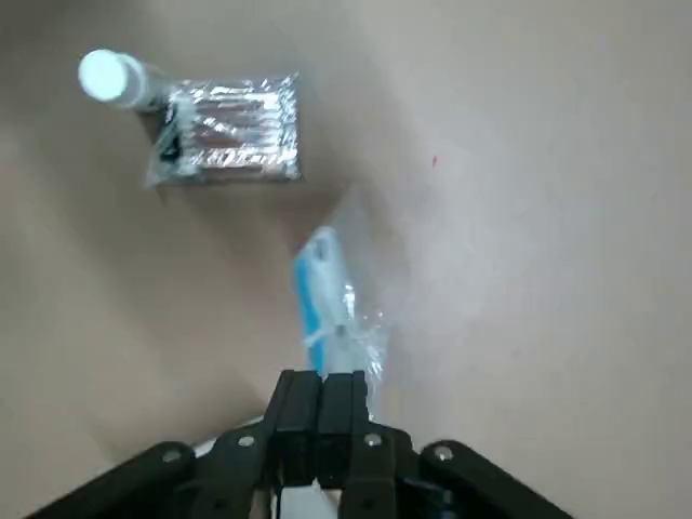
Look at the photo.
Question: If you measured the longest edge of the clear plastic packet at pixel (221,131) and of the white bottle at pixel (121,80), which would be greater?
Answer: clear plastic packet

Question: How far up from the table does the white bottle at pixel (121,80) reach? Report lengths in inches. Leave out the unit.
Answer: 2.3

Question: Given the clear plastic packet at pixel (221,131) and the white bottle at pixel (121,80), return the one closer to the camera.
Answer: white bottle

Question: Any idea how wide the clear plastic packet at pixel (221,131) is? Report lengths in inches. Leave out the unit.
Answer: 2.8

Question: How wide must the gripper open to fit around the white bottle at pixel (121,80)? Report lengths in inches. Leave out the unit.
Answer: 1.2

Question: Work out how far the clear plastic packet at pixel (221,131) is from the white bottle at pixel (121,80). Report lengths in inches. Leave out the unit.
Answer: 2.8

